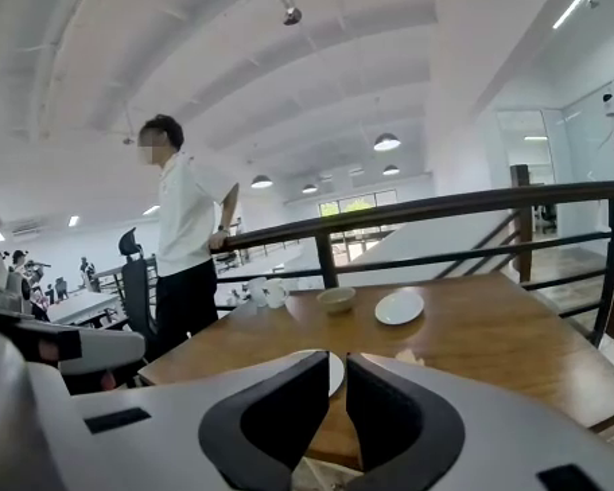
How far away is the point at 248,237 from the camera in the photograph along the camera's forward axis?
0.996 m

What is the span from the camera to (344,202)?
5532 millimetres

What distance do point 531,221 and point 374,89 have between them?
3175mm

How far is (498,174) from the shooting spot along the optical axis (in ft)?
6.936

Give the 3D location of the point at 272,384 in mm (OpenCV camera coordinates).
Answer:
(-15, 55, 74)

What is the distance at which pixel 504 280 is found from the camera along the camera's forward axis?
454 millimetres

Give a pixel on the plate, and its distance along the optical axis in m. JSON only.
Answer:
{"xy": [334, 374], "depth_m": 0.325}

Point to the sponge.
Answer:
(408, 358)

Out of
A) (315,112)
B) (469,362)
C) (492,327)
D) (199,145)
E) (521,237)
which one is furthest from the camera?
(199,145)

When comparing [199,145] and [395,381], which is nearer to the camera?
[395,381]

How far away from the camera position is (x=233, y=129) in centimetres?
384.4

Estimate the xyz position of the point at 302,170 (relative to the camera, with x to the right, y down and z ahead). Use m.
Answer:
(-0.158, -2.018, 5.367)

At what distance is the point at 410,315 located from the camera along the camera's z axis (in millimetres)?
441

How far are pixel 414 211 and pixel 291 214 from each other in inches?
218.67

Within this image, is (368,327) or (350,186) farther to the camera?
(350,186)

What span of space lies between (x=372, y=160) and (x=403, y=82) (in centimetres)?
218.4

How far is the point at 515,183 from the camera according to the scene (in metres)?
1.420

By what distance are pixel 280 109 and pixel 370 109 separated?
169.8 centimetres

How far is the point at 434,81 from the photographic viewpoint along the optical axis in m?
2.405
